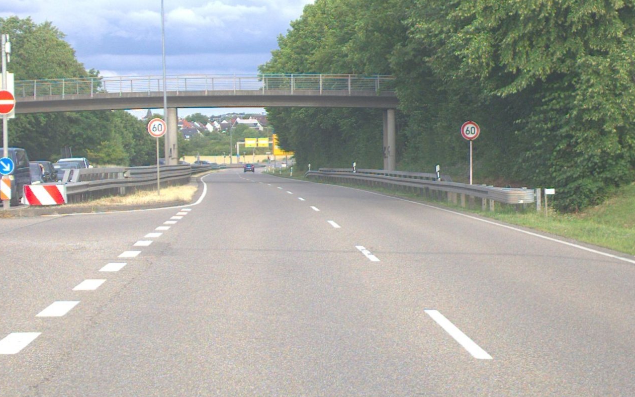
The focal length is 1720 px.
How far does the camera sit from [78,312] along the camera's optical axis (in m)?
16.5

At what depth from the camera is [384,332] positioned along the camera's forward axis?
1489 cm

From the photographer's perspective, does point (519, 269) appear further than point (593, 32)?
No

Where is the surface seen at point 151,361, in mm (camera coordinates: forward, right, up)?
(12677, -1227, -1187)

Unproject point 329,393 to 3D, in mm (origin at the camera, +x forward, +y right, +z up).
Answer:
(11046, 75, -1239)

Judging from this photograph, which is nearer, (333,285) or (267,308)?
(267,308)

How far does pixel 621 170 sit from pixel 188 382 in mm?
37548

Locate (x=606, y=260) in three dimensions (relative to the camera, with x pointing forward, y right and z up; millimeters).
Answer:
(25017, 4175, -890)

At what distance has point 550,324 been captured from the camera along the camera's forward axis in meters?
15.8

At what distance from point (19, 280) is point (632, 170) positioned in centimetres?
2931

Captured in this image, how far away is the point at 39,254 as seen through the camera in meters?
26.0

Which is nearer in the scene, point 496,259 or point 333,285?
point 333,285

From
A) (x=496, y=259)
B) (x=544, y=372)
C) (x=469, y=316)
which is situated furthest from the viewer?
(x=496, y=259)

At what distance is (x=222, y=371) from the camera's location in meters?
12.1

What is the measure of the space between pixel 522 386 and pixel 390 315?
4.94 metres

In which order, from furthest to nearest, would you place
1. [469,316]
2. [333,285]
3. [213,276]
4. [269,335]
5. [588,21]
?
[588,21] → [213,276] → [333,285] → [469,316] → [269,335]

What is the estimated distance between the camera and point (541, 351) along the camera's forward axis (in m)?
13.5

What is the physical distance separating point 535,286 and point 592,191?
2854 cm

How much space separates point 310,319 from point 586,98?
107 feet

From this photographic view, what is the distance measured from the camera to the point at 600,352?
44.3 feet

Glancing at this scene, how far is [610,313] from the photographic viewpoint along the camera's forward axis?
55.1 feet

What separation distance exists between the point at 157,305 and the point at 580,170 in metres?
33.0

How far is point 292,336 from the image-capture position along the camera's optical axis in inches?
572
